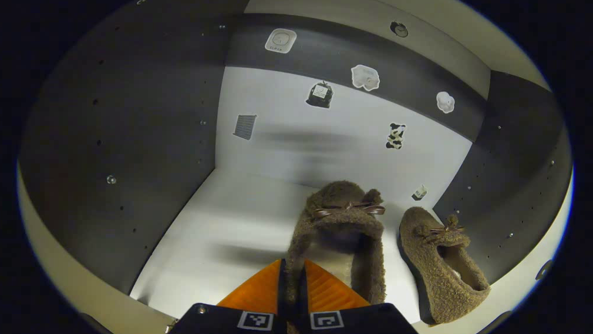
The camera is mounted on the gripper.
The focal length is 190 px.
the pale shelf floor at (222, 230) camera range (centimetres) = 21
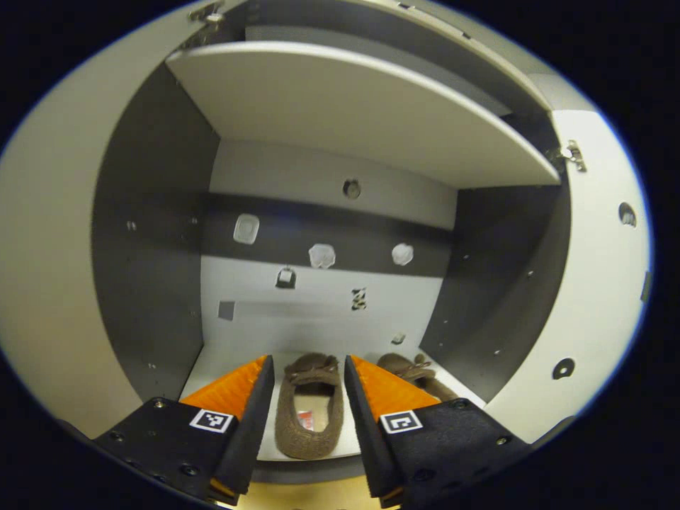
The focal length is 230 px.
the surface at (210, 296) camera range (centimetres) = 34
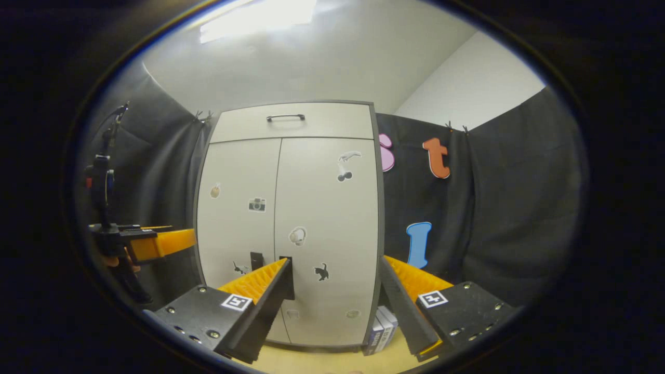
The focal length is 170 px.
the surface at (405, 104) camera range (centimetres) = 216
